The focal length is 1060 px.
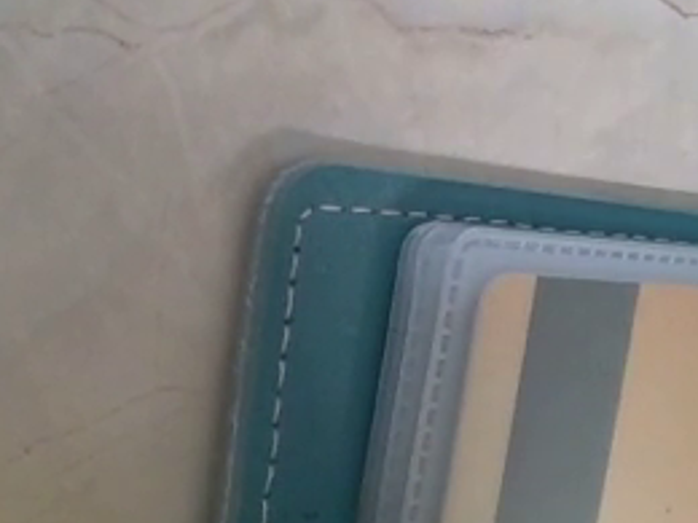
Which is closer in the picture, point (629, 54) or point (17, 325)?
point (17, 325)

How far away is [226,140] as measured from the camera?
0.08 m

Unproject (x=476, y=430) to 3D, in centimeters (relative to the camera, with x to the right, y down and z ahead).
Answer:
(1.1, 1.5, 9.1)

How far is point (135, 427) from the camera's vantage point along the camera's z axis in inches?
3.31

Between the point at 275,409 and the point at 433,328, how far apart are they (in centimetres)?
1.5

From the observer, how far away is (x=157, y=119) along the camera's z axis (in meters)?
0.08

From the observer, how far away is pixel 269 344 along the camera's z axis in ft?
0.28

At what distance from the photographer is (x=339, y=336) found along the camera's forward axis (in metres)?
0.09

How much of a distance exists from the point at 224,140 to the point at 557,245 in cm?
3.0

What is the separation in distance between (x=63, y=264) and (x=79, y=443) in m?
0.01

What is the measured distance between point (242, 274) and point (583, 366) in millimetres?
32

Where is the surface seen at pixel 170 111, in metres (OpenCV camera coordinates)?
(-0.014, -0.011, 0.080)

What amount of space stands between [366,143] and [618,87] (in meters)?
0.03

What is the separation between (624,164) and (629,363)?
20mm

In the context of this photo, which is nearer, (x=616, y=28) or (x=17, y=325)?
(x=17, y=325)

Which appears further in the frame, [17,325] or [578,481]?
[578,481]

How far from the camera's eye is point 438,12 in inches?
3.57

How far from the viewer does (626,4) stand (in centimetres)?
10.1

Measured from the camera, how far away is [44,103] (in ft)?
0.25

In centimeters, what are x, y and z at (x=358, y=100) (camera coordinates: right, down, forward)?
(0.1, -1.3, 8.8)

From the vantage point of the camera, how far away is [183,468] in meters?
0.09
